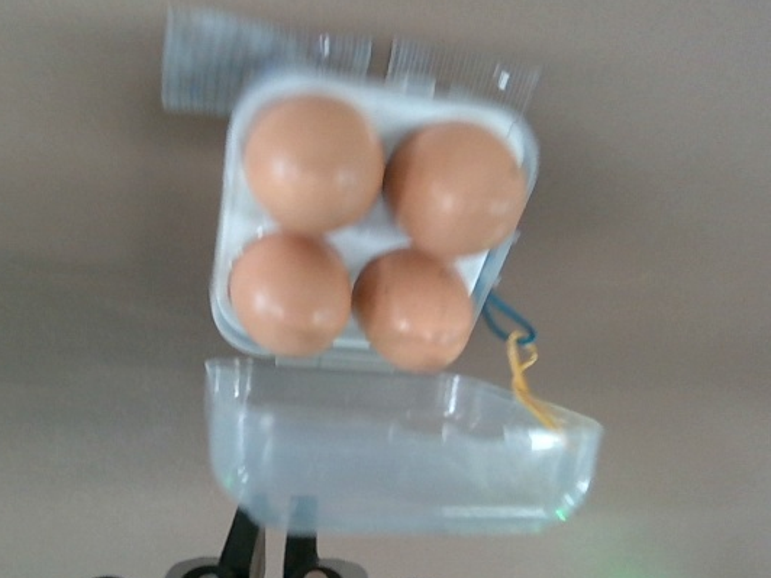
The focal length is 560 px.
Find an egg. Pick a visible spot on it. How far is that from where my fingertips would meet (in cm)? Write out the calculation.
Where the fingertips would meet: pixel (276, 537), depth ~ 16.4 cm
Egg: pixel (312, 151), depth ~ 16.8 cm
Forward = object depth - fingertip depth = 16.8 - 16.4 = 0.4 cm
Right of the fingertips ~ 1.0 cm
Down from the fingertips ~ -11.4 cm
Straight-line distance = sqrt(forward**2 + right**2 + down**2) = sqrt(0.4**2 + 1.0**2 + (-11.4)**2) = 11.5 cm
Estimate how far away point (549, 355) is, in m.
0.288
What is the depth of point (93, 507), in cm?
31.0
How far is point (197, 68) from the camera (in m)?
0.186
